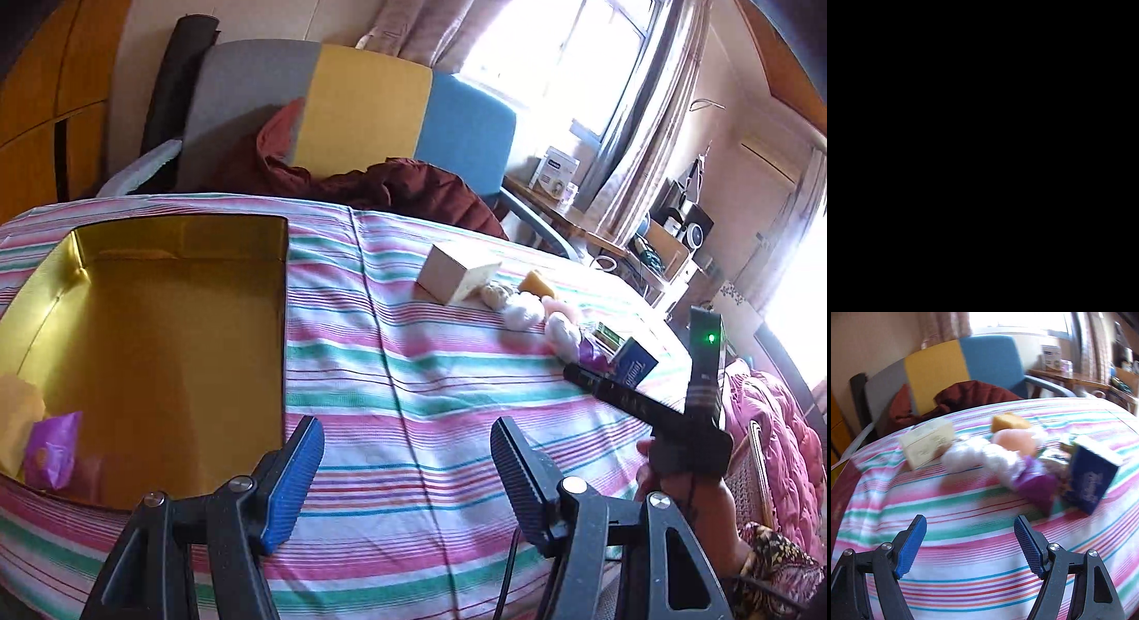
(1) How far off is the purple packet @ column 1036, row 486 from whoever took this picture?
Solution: From the lens, the purple packet @ column 1036, row 486 is about 135 millimetres away.
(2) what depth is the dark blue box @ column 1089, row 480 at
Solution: The distance from the camera to the dark blue box @ column 1089, row 480 is 111 millimetres.
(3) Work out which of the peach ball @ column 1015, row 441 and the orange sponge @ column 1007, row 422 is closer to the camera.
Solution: Of the peach ball @ column 1015, row 441 and the orange sponge @ column 1007, row 422, nearest the camera position is the peach ball.
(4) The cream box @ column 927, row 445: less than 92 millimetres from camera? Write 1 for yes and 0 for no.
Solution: 0
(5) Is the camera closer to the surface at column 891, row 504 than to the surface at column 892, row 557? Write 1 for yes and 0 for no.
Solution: 0
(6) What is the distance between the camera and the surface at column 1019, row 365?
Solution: The distance between the lens and the surface at column 1019, row 365 is 782 millimetres.
